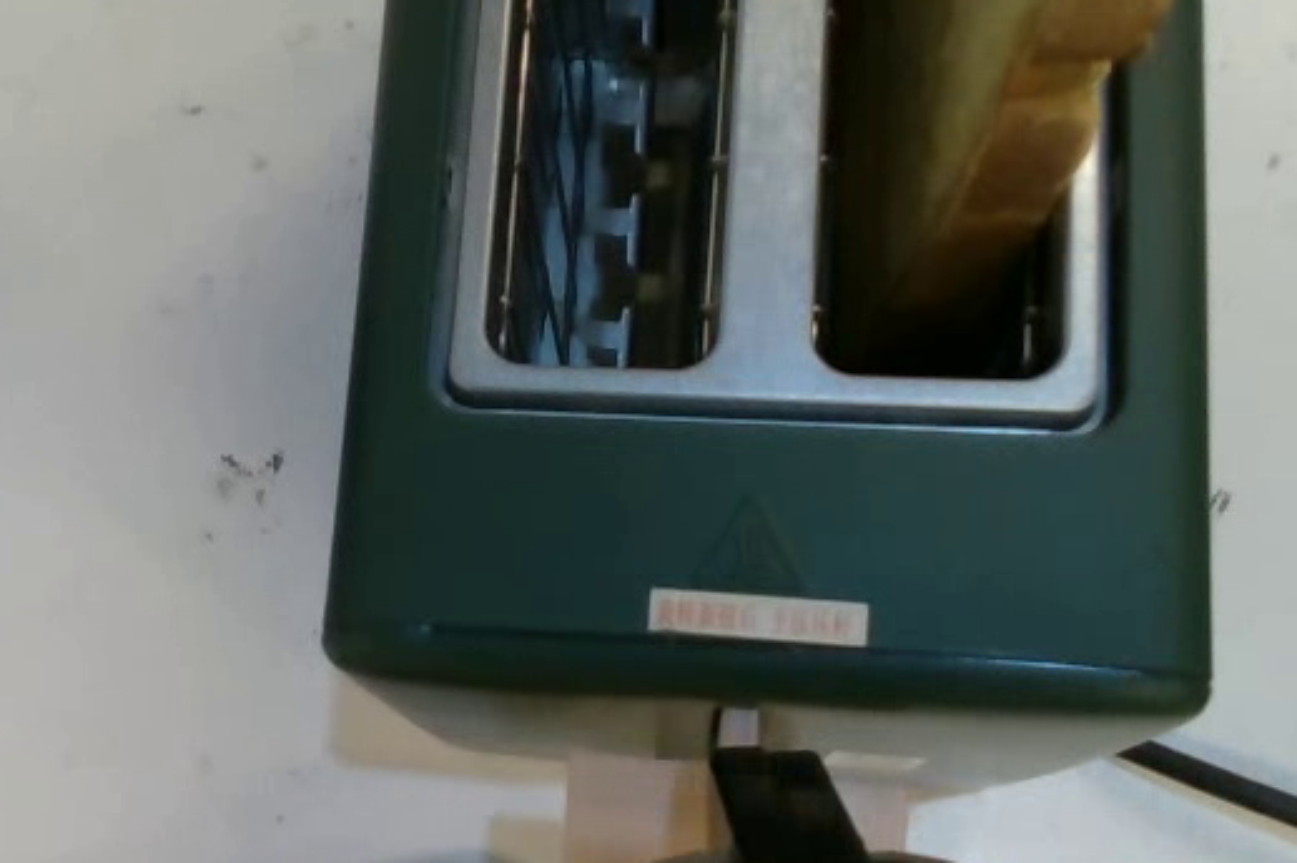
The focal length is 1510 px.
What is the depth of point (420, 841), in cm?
37.2
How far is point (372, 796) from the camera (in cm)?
37.6
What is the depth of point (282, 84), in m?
0.426
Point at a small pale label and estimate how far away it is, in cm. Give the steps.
Pixel: (698, 613)
Edges: (649, 610), (870, 626)
Apparent size = √((870 - 649)² + (626 - 610)²) = 222 px
Real size ≈ 3.1 cm
Depth = focal length · real size / apparent size = 1510 · 3.1 / 222 = 21.1 cm
